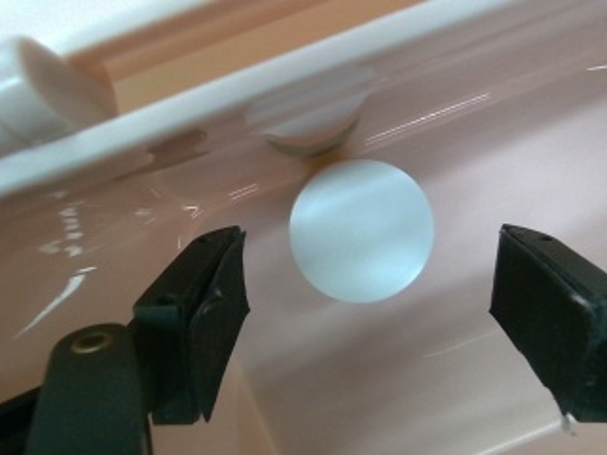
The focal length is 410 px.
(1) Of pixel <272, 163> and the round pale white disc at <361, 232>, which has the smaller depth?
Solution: the round pale white disc at <361, 232>
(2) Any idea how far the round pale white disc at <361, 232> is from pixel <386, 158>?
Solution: 2.4 in
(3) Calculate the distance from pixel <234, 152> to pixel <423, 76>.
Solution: 3.1 in
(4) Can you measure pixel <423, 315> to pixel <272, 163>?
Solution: 3.5 in
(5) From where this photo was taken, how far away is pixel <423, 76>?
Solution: 6.1 in
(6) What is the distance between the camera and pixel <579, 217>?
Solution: 6.5 in
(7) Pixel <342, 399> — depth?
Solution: 6.9 in
